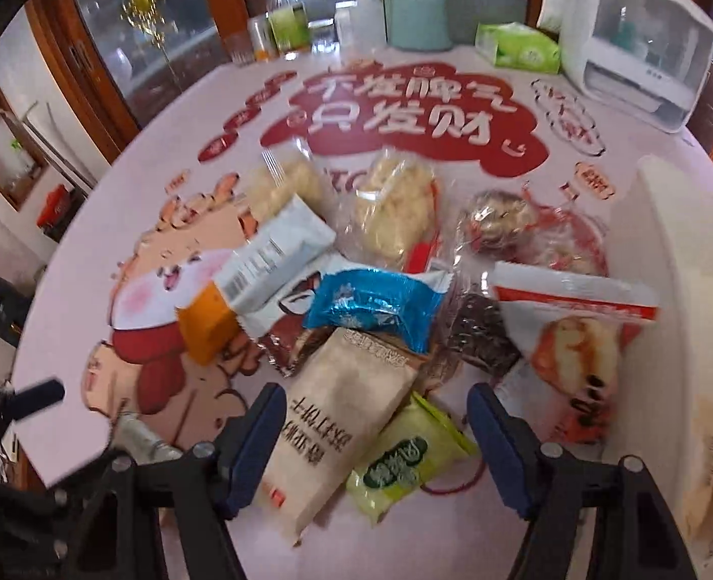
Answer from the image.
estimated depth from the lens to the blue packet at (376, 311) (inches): 6
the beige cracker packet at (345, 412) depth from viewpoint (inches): 6
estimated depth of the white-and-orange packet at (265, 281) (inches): 8
